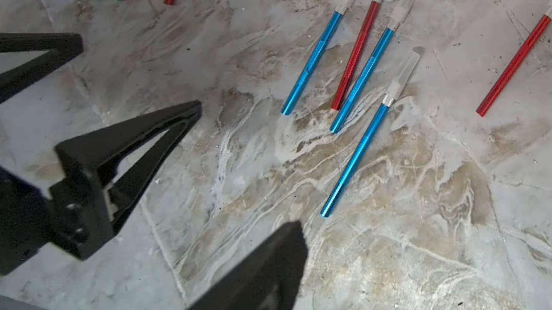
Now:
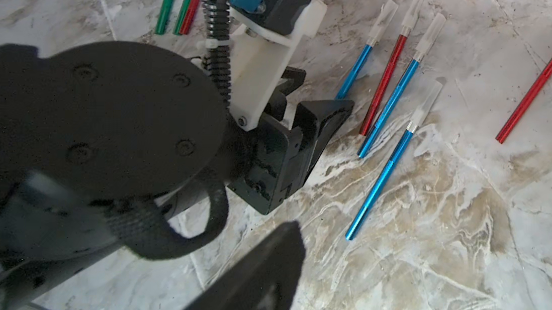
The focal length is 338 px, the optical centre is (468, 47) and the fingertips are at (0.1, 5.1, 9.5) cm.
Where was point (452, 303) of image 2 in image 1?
[432, 274]
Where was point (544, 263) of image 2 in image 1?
[525, 233]
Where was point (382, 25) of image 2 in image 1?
out of view
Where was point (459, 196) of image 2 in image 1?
[438, 170]
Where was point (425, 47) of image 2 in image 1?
[400, 14]
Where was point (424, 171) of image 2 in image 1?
[402, 145]
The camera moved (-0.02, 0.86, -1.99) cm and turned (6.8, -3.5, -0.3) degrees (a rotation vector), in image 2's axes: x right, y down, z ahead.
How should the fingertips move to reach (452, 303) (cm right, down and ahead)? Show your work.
Match in image 1: (432, 274)
Lens distortion: small
With the camera's turn undone = (432, 274) rotated by (-6.8, 3.5, 0.3) degrees = (449, 336)
Disparity in y = 336 - 303 = 33 px
Pixels from centre = 336 - 47 = 289 px
Depth = (focal length * move down - pixels from centre * move ahead) / disparity = (338 * 0.86 - 289 * (-1.99)) / 33 = (290.68 - (-575.11)) / 33 = 865.79 / 33 = 26.2 cm
Right of the camera: about -1.2 cm
Down from the camera: about 18.5 cm
From the fingertips = (right, down, depth) - fingertips = (-1.2, 18.5, 26.2) - (0.1, 5.1, 9.5) = (-1.3, 13.4, 16.7) cm
Between the fingers? no
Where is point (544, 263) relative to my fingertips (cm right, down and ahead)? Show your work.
Match in image 1: (525, 233)
Lens distortion: small
With the camera's turn undone = (525, 233) rotated by (-6.8, 3.5, 0.3) degrees = (551, 293)
Disparity in y = 293 - 263 = 30 px
Pixels from centre = 293 - 47 = 246 px
Depth = (focal length * move down - pixels from centre * move ahead) / disparity = (338 * 0.86 - 246 * (-1.99)) / 30 = (290.68 - (-489.54)) / 30 = 780.22 / 30 = 26.0 cm
Right of the camera: about 5.9 cm
Down from the camera: about 15.5 cm
From the fingertips = (right, down, depth) - fingertips = (5.9, 15.5, 26.0) - (0.1, 5.1, 9.5) = (5.8, 10.4, 16.5) cm
Between the fingers? no
